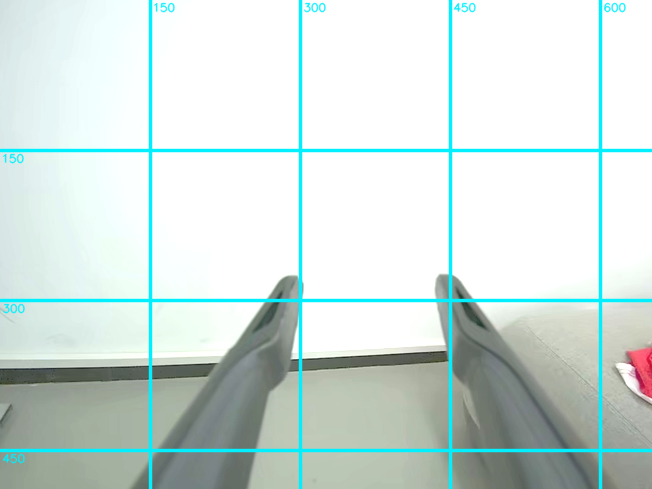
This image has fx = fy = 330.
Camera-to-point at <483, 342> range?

The point at <483, 342> sits about 73 millimeters away.

